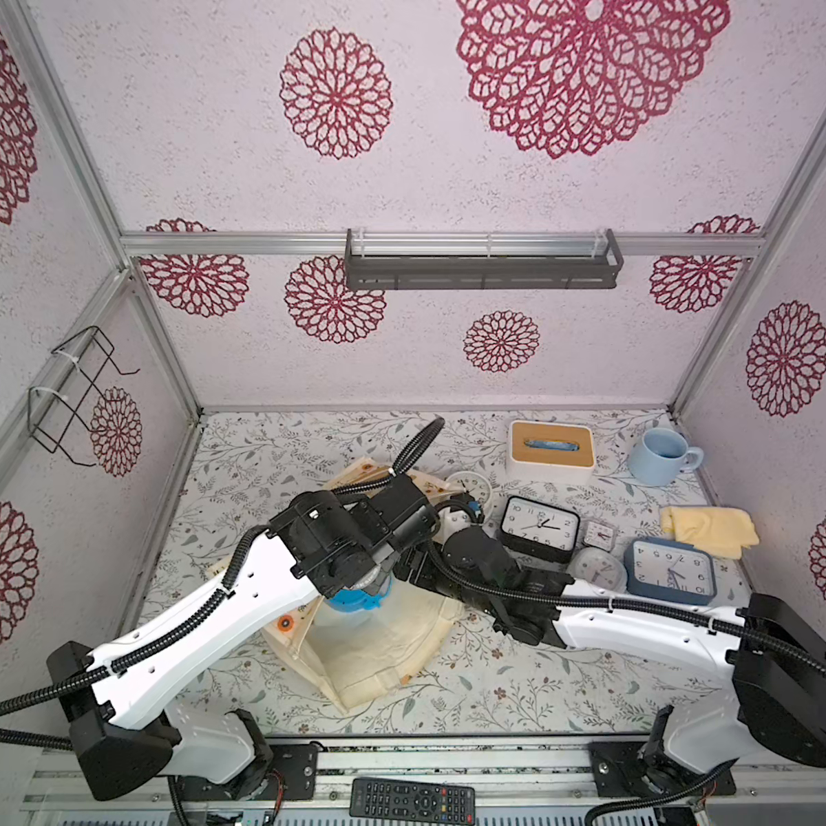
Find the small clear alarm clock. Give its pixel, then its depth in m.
(599, 535), 0.991 m
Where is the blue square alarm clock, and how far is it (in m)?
(683, 574), 0.931 m
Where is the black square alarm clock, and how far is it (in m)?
(542, 529), 0.997 m
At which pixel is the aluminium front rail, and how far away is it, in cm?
(427, 780), 75.9 cm
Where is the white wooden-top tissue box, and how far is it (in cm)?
(539, 453), 110.2 cm
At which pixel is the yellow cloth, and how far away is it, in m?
(721, 531), 0.994 m
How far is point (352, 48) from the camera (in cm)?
73.3
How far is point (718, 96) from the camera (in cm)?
78.5
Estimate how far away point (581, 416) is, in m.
1.227
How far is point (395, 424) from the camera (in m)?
1.203
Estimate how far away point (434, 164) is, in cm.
85.6
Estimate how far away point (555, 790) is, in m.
0.743
